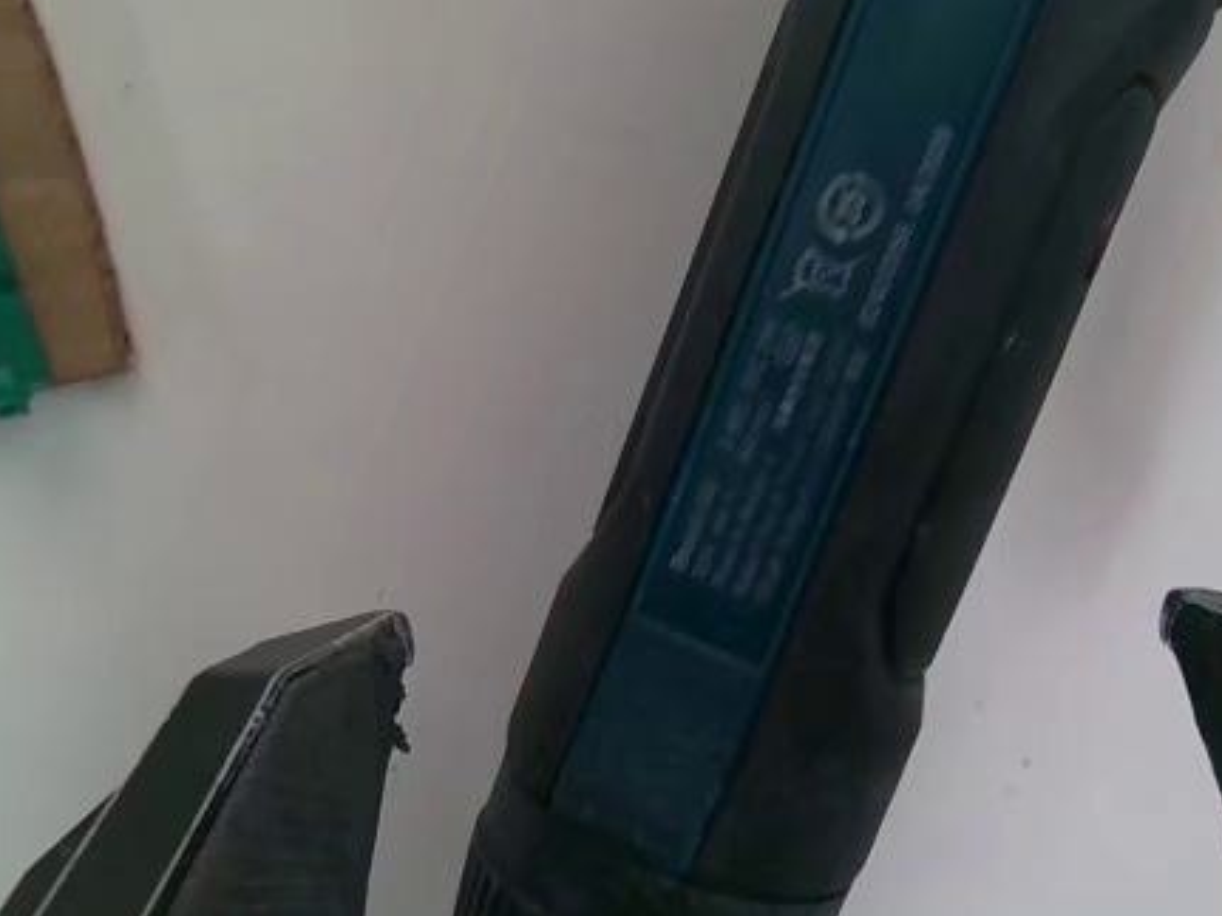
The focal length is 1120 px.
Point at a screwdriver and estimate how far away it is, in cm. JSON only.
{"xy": [976, 63], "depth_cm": 8.8}
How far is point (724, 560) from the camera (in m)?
0.093
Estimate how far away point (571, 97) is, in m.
0.119
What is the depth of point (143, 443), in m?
0.132
